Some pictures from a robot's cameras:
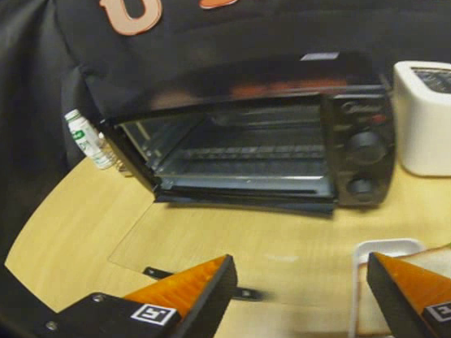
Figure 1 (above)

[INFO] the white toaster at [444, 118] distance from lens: 0.234 m
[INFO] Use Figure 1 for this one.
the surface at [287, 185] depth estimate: 0.350 m
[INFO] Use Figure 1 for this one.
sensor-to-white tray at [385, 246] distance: 0.243 m
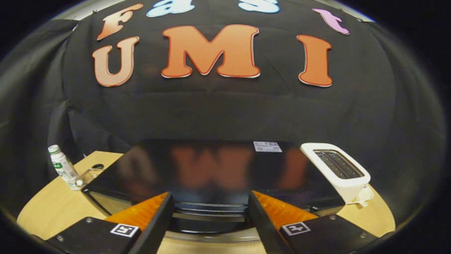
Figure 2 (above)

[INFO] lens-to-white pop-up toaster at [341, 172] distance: 0.314 m
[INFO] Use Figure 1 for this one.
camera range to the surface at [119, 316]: 0.082 m
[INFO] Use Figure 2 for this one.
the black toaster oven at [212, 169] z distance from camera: 0.244 m
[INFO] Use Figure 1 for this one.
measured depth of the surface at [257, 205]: 0.361 m
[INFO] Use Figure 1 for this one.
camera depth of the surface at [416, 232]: 0.256 m
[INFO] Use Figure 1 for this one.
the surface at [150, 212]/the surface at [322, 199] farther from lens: the surface at [150, 212]
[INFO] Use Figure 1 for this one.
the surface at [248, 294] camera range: 0.271 m
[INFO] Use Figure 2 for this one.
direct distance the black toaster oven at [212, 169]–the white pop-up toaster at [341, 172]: 0.322 m
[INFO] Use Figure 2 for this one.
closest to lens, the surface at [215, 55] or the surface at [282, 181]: the surface at [282, 181]
